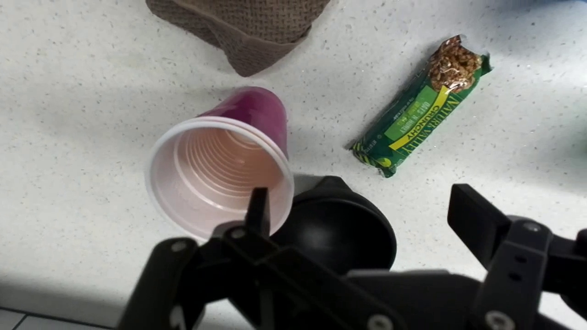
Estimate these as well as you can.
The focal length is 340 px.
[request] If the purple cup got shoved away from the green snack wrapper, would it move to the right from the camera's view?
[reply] No
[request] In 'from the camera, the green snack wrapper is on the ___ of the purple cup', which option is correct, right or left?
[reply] Right
